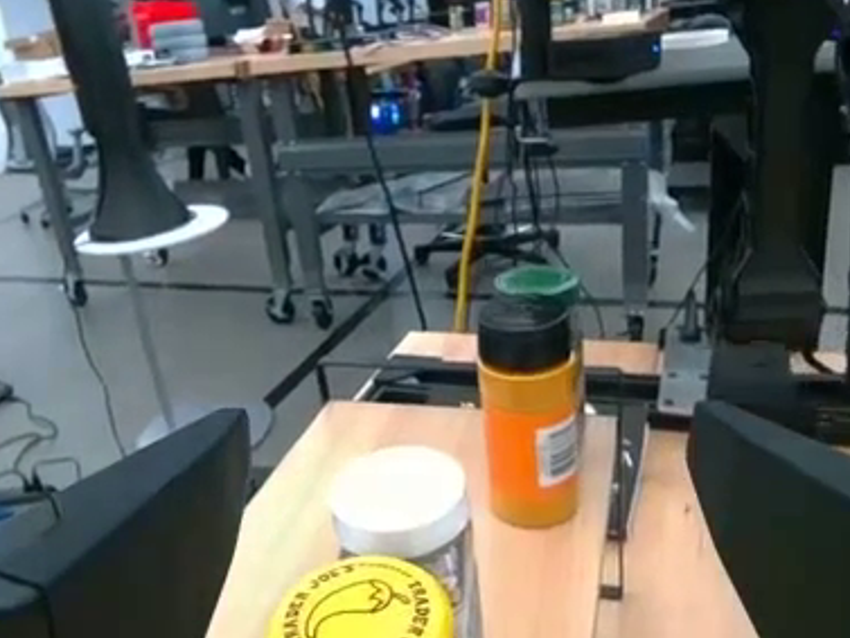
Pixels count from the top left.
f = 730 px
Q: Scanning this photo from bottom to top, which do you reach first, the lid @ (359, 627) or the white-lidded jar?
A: The lid.
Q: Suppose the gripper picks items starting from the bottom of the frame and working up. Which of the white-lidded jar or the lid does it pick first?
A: The lid.
